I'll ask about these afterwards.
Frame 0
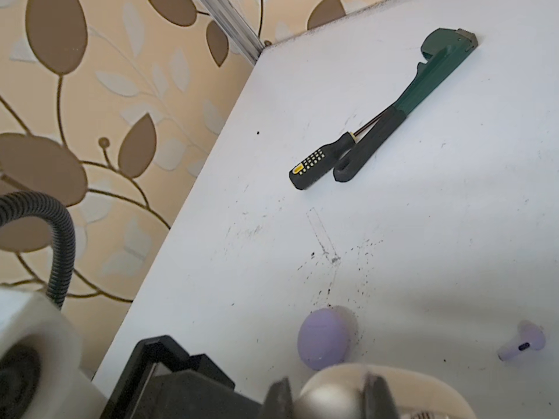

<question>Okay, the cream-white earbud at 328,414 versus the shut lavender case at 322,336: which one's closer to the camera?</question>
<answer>The cream-white earbud</answer>
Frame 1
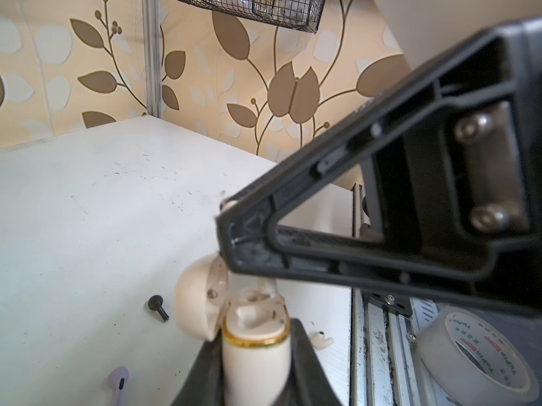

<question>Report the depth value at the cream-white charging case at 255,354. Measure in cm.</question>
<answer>Approximately 6.2 cm</answer>
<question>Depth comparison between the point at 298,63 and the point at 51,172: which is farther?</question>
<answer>The point at 298,63</answer>
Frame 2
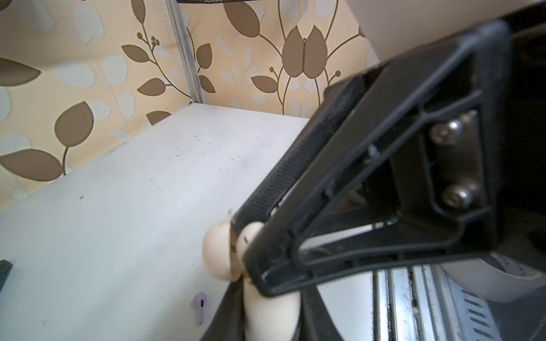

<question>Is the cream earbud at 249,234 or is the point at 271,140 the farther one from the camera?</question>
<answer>The point at 271,140</answer>
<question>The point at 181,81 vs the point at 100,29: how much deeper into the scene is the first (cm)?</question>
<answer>Approximately 26.6 cm</answer>
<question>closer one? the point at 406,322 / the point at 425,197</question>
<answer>The point at 425,197</answer>
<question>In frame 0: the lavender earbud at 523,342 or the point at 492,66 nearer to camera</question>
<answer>The lavender earbud at 523,342</answer>
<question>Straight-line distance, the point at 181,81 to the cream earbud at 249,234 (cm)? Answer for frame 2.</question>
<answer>Approximately 87.9 cm</answer>
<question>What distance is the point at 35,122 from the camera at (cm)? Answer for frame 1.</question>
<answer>Approximately 48.4 cm</answer>
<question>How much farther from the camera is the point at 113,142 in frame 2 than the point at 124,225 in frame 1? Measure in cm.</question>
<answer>24.2 cm</answer>
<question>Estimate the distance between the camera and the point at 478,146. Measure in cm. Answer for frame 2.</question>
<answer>Approximately 5.3 cm</answer>
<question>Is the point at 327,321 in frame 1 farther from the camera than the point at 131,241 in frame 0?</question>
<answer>No</answer>
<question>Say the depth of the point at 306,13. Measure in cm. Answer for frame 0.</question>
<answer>Approximately 74.4 cm</answer>
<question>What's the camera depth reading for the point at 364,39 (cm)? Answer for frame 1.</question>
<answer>Approximately 55.1 cm</answer>
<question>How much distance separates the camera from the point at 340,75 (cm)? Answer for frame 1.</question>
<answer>Approximately 59.7 cm</answer>
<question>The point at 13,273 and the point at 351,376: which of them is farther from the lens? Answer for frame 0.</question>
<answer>The point at 13,273</answer>
